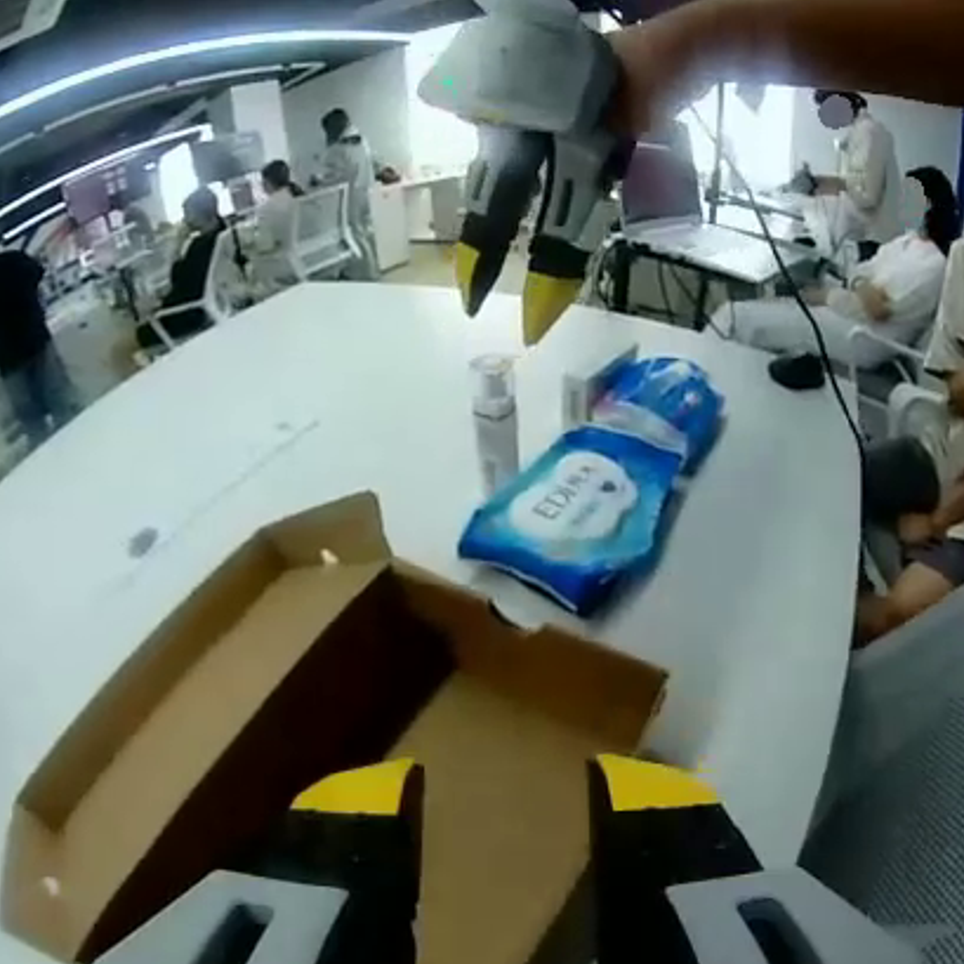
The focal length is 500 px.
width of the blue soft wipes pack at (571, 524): 0.117 m
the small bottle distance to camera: 0.348 m
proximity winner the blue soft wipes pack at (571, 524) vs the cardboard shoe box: the cardboard shoe box
